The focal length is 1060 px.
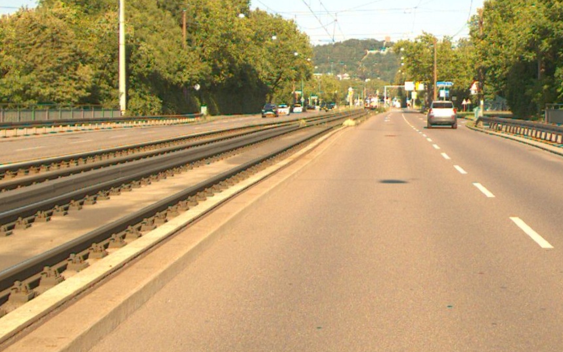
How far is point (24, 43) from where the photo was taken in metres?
77.9

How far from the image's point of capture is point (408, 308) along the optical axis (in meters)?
7.89

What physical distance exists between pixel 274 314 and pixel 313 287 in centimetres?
115

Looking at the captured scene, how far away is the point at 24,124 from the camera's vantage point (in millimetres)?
50057

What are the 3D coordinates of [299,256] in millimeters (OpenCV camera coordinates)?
(181, 740, 10441)

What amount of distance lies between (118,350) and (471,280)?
3.41 m

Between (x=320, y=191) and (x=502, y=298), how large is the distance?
371 inches

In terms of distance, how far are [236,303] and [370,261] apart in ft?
7.18

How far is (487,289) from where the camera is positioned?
860 cm

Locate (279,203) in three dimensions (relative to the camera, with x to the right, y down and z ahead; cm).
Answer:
(-2, 37, 1549)

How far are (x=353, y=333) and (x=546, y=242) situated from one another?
472 centimetres

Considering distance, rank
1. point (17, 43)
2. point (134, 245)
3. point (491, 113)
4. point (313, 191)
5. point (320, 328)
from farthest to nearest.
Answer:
point (17, 43), point (491, 113), point (313, 191), point (134, 245), point (320, 328)

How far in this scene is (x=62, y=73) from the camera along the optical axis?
7799cm

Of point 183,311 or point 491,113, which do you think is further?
point 491,113

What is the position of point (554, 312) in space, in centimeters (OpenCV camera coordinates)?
(200, 97, 770)

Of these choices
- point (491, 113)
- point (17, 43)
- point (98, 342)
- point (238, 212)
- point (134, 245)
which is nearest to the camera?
point (98, 342)

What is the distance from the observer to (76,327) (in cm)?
678

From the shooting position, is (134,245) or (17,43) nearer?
(134,245)

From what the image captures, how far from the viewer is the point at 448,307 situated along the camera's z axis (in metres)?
7.98

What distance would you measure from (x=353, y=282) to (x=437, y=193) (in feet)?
27.3

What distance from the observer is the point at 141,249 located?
9.95 m

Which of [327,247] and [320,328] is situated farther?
[327,247]

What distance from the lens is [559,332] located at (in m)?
6.94
